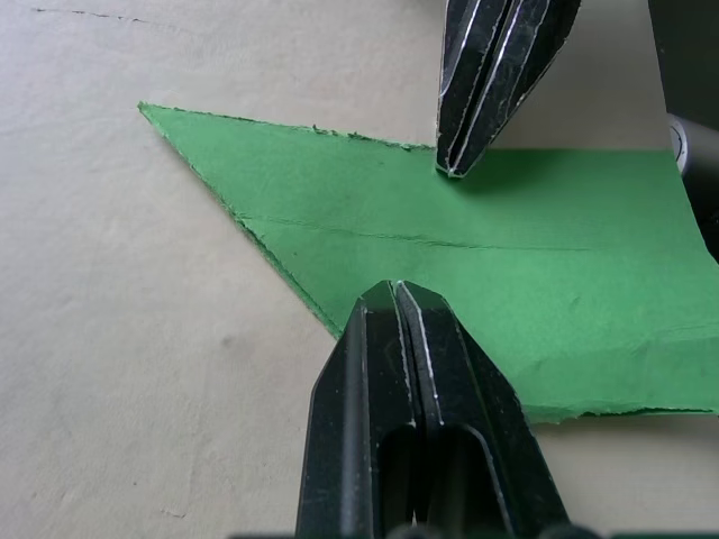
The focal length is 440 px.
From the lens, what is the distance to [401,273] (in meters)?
0.106

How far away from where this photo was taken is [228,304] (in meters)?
0.102

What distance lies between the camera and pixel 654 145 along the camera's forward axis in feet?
0.449

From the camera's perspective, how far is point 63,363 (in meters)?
0.093

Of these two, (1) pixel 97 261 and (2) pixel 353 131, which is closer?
(1) pixel 97 261

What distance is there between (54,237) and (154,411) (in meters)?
0.049

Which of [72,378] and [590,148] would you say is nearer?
[72,378]

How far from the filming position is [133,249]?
4.13 inches

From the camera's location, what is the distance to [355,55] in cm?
13.9

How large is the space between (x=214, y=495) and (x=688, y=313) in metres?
0.117

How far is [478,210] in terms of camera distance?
118mm

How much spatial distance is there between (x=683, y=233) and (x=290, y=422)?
0.116 m

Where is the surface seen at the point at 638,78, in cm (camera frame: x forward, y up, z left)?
(14.6, 6.4, -9.3)

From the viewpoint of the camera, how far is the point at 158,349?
9.6cm

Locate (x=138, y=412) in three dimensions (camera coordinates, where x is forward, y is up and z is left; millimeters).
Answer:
(91, -30, 46)

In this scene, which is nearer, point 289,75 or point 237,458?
point 237,458

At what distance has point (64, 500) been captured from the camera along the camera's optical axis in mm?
83

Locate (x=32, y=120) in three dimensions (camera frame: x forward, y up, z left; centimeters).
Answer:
(11.6, 3.9, 8.7)

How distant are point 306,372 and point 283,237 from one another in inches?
1.28

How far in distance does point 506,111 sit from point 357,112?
4.2 cm
